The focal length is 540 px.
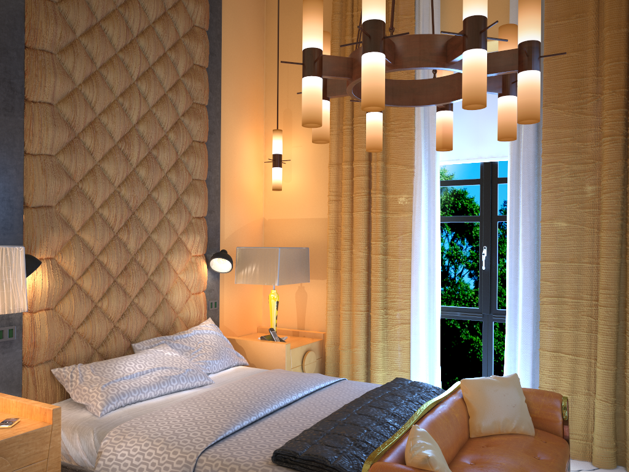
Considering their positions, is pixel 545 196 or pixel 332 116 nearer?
pixel 545 196

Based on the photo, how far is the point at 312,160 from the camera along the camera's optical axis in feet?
16.0

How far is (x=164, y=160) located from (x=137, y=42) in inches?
31.6

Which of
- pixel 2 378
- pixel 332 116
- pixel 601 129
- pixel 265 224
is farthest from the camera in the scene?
pixel 265 224

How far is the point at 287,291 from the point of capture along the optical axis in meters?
4.99

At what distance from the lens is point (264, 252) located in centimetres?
429

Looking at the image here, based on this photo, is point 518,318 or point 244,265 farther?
point 244,265

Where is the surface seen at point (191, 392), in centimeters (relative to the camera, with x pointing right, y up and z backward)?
(-76, -89, -336)

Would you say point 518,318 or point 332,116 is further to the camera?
point 332,116

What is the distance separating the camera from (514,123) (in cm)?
254

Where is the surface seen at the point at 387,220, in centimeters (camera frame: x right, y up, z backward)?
(58, 22, -436)

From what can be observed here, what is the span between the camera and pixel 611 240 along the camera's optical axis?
353cm

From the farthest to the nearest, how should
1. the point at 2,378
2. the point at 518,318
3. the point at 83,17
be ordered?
the point at 518,318
the point at 83,17
the point at 2,378

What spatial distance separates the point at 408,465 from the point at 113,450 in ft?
4.46

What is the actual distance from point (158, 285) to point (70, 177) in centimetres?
98

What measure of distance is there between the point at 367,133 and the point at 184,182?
171cm

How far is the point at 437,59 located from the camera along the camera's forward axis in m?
2.13

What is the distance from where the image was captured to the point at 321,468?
2.18m

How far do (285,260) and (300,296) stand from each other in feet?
2.34

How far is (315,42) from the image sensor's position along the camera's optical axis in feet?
7.44

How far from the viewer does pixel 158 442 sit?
8.19 ft

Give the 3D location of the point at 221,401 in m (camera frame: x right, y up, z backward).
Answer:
(-0.50, -0.82, -2.91)

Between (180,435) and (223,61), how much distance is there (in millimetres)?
3186
